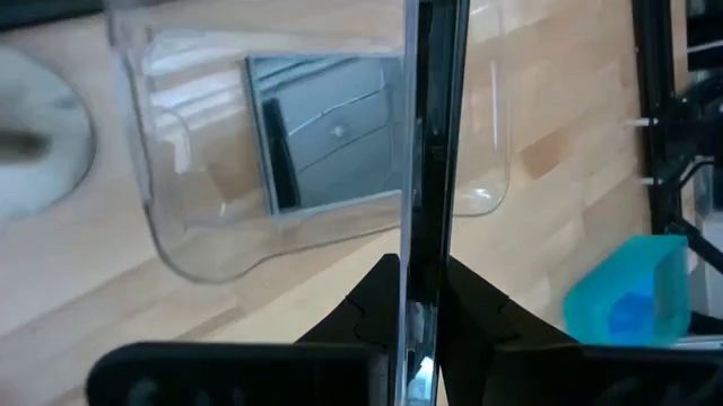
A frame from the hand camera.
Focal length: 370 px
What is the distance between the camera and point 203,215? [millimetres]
284 mm
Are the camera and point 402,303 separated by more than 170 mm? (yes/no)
no
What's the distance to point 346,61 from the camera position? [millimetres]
329 mm
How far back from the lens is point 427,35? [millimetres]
67 mm
